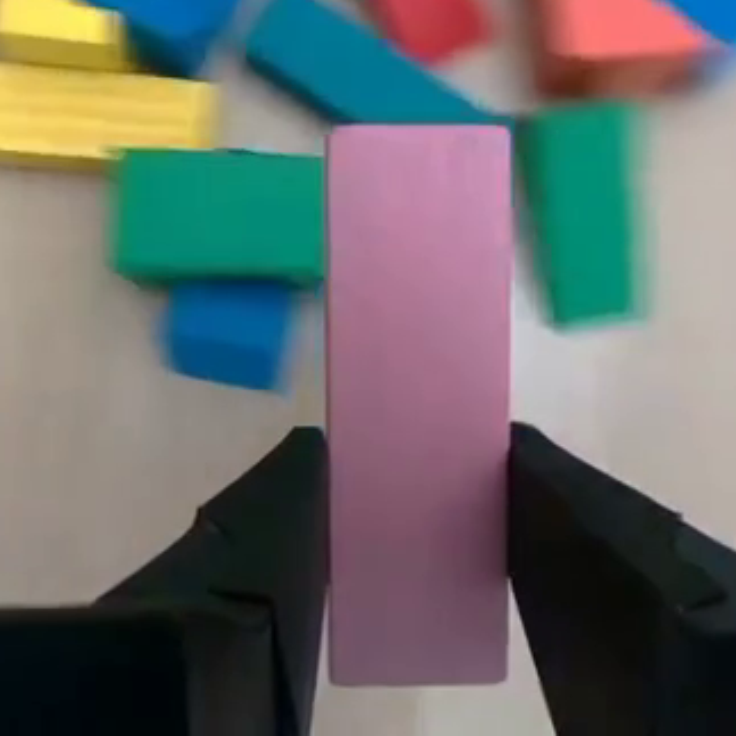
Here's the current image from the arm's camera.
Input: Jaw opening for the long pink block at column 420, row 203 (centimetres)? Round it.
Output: 2 cm
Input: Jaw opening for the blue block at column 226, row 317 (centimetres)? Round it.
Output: 3 cm
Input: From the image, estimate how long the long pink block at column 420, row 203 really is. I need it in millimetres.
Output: I make the long pink block at column 420, row 203 about 75 mm.
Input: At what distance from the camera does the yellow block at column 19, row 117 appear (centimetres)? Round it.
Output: 19 cm.
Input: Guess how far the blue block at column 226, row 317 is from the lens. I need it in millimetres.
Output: Approximately 181 mm.
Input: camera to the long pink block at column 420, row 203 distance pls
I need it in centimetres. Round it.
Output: Looks like 9 cm.
